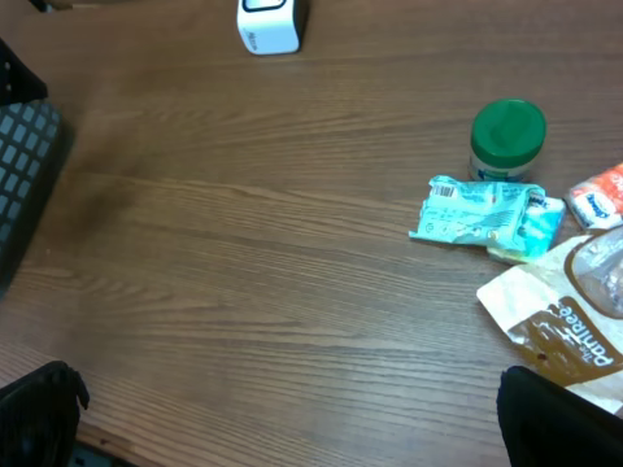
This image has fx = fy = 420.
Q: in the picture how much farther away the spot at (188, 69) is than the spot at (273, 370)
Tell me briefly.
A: The extra depth of the spot at (188, 69) over the spot at (273, 370) is 21.6 cm.
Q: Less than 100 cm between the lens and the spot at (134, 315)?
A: Yes.
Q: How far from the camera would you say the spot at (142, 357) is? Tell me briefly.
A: The spot at (142, 357) lies at roughly 53.7 cm from the camera.
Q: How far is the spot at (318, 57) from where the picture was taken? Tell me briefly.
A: The estimated depth of the spot at (318, 57) from the camera is 61.6 cm.
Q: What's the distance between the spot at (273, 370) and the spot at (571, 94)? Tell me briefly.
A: Going straight from the spot at (273, 370) to the spot at (571, 94) covers 46.4 cm.
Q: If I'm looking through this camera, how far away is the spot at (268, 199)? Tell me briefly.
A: The spot at (268, 199) appears at a camera distance of 56.0 cm.
